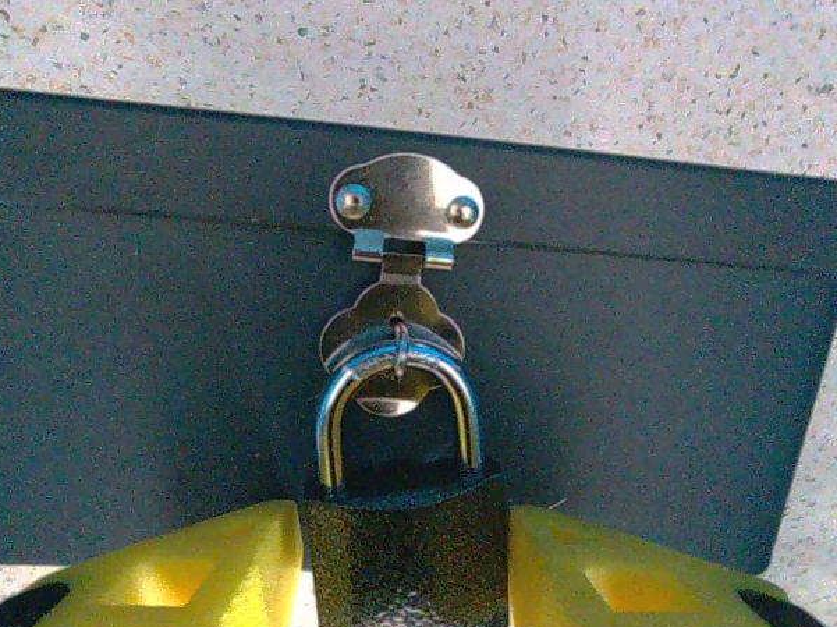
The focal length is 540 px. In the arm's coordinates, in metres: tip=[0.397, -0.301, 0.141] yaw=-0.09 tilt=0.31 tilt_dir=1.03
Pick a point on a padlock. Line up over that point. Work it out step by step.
Padlock: at (403, 558)
Spot straight below the gripper: (398, 532)
Offset right in the image ≈ 0.000 m
Offset up in the image ≈ 0.001 m
Image right, in the arm's axes = (cos(yaw), sin(yaw)) = (cos(-0.09), sin(-0.09)) = (0.996, -0.090)
Image up, in the arm's axes = (-sin(yaw), cos(yaw)) = (0.090, 0.996)
Move = offset right × image right + offset up × image up = 0.000 × (0.996, -0.090) + 0.001 × (0.090, 0.996) = (0.000, 0.001) m
Goal = tip + move = (0.397, -0.301) + (0.000, 0.001) = (0.397, -0.300) m
Distance to move = √(0.000² + 0.001²) = 0.001 m
Lined up to begin with (within 0.02 m)? 0.001 < 0.02, so yes
